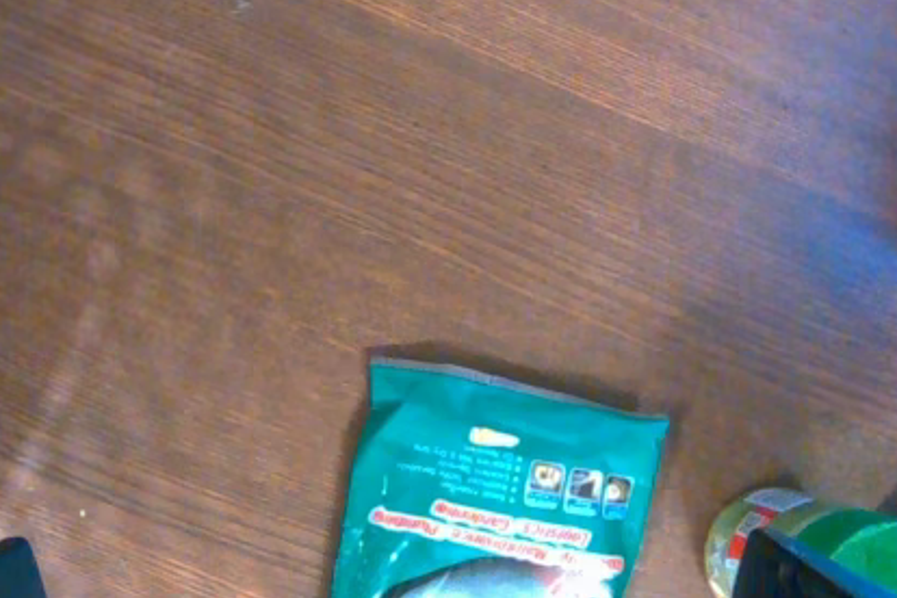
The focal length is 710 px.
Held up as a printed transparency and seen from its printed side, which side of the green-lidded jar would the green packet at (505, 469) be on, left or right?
Left.
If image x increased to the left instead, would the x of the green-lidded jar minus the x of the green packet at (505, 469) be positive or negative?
Negative.
